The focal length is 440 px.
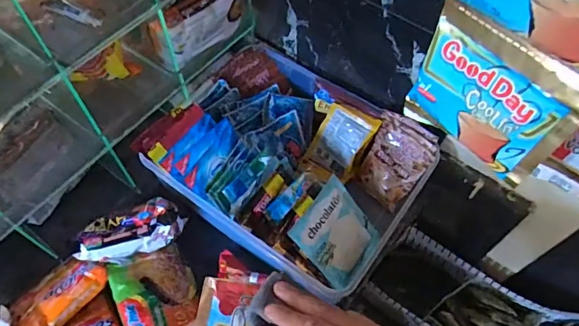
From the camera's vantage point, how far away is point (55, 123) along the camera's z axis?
0.58m

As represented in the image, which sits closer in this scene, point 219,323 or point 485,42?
point 485,42

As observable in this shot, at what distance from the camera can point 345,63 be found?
60.9cm

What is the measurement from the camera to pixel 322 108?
2.103 ft

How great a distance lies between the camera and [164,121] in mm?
561

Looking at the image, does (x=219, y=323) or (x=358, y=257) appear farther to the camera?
(x=358, y=257)

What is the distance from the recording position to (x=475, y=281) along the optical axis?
2.235 ft

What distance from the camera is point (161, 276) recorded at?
0.52 metres

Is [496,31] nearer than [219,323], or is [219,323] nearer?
[496,31]

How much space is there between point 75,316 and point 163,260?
0.359ft

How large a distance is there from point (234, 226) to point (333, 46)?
0.28 m

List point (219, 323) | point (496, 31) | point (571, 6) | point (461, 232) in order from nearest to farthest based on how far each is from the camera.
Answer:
point (571, 6) < point (496, 31) < point (219, 323) < point (461, 232)

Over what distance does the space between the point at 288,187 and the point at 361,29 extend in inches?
8.89

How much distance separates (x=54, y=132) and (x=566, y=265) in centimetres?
72.3

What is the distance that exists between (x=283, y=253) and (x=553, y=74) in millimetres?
352

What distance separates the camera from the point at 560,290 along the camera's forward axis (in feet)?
2.10

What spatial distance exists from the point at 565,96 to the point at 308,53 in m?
0.46

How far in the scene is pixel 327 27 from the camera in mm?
598

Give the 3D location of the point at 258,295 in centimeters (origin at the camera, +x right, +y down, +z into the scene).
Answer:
(-2.7, 11.5, 37.7)

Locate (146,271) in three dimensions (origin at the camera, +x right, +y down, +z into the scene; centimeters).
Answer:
(-16.8, 12.8, 51.5)

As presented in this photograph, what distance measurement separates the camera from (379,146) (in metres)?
0.60

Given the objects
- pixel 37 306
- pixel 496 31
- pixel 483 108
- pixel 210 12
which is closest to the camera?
pixel 496 31

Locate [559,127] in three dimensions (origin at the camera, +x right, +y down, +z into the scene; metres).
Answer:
(0.132, -0.017, 0.214)
